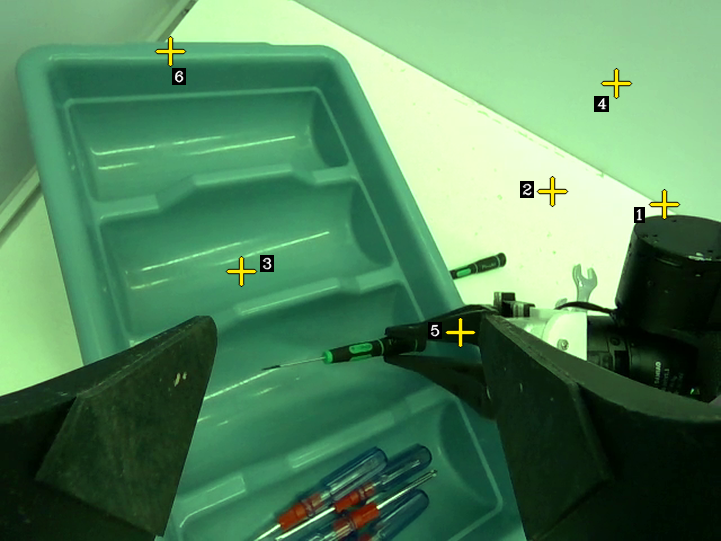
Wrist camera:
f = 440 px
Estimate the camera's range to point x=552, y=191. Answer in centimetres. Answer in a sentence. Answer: It's 65.8 cm away.
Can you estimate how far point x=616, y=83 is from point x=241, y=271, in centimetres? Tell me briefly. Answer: 56.2 cm or so.
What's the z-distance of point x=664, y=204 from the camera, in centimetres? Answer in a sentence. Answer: Point x=664, y=204 sits about 75.4 cm away.
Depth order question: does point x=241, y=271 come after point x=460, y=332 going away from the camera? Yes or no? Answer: yes
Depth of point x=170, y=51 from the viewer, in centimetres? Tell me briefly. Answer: Estimated at 39.3 cm.
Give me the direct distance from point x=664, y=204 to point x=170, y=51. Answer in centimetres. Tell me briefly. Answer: ~78.7 cm
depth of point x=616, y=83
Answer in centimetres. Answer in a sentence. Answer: I'd say 59.9 cm.
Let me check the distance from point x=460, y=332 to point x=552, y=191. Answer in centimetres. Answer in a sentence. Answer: The distance is about 45.9 cm.
